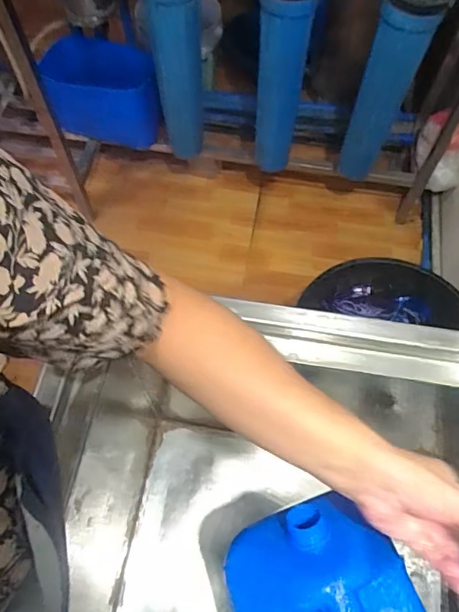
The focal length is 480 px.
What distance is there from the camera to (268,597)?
1.376ft

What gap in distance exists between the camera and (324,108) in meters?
1.631

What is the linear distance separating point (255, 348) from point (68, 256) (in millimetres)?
173

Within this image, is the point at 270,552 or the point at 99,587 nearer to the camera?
the point at 270,552

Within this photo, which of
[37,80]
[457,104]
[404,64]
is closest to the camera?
[404,64]

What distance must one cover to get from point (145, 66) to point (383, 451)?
132.1 cm

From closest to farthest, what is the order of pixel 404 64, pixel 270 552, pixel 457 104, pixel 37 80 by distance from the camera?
pixel 270 552 → pixel 404 64 → pixel 37 80 → pixel 457 104

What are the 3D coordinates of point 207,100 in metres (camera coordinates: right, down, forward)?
(-0.077, -0.704, 1.657)

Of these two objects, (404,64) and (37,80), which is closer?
(404,64)

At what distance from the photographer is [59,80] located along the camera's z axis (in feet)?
4.557

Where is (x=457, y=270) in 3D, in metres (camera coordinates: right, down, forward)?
(0.809, -0.125, 1.712)

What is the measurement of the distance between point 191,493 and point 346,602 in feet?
1.595

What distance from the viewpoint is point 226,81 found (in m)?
2.315

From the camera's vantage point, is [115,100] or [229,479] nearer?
[229,479]

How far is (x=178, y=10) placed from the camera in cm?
100.0

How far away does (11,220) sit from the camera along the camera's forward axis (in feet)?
0.737

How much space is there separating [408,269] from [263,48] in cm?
58.2

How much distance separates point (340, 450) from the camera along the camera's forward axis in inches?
14.38

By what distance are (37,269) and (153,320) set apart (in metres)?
0.124

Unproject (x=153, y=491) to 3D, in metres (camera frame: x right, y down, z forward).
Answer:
(-0.132, 0.320, 0.834)

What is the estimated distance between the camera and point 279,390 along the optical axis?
37.5 cm

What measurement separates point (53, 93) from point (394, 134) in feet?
3.694

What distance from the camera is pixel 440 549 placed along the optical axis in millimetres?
384
